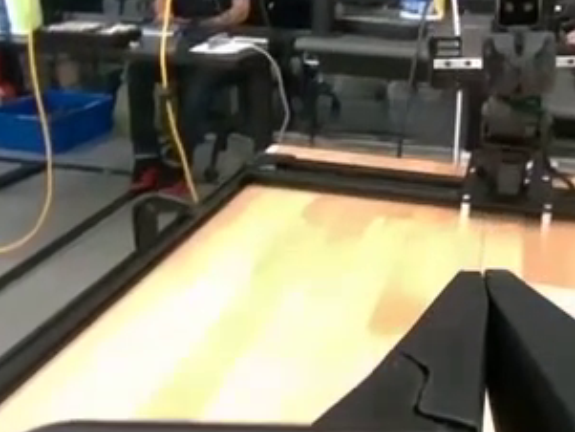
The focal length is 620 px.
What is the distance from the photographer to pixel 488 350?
8.2cm

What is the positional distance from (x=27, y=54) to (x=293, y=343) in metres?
2.099

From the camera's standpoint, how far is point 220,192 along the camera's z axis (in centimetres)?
85.1

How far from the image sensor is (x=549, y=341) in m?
0.071

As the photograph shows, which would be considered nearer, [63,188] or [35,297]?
[35,297]

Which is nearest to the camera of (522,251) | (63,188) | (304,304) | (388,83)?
(304,304)

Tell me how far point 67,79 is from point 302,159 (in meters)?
3.126

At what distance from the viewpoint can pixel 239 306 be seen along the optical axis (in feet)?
2.030

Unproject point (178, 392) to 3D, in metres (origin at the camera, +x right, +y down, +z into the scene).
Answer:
(-0.081, 0.137, 0.512)

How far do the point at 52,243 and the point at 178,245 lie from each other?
1976 mm

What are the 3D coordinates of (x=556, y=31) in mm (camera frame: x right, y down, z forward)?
(271, -187, 581)

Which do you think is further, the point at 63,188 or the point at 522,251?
the point at 63,188

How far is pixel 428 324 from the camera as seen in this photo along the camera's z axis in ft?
0.260

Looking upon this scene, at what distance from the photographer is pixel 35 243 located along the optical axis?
2.569 m

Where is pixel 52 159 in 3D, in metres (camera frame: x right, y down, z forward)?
(-1.150, -0.289, 3.371)

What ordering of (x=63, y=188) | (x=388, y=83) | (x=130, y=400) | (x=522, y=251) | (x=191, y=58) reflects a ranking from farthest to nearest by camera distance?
1. (x=63, y=188)
2. (x=191, y=58)
3. (x=388, y=83)
4. (x=522, y=251)
5. (x=130, y=400)

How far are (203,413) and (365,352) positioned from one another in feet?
0.467

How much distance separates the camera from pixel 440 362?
6.8cm

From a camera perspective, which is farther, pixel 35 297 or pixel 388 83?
pixel 35 297

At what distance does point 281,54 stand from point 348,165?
1445mm

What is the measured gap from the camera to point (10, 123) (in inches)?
132.79

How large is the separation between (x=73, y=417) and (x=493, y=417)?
45.7 centimetres

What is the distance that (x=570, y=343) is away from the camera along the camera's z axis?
2.75 inches
